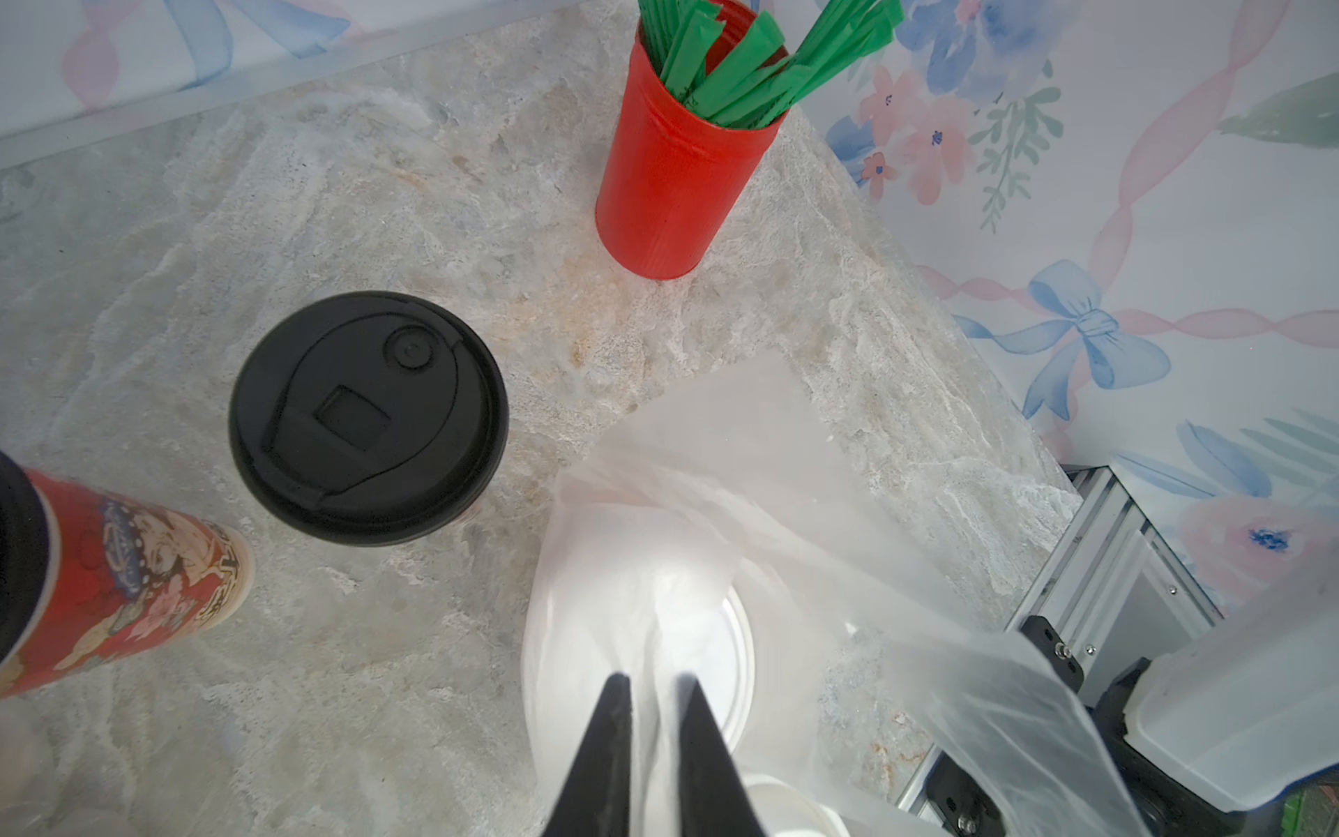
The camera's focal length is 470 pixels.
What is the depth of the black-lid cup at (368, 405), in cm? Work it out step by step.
Physical size ≈ 8.3 cm
Endpoints: (368, 292), (368, 545)
Apparent size = 545 − 292 = 253 px
Distance from the camera = focal length × physical size / apparent size = 470 × 8.3 / 253 = 15.4 cm
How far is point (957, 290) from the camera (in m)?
0.56
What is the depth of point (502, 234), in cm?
38.1
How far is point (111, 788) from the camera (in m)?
0.24
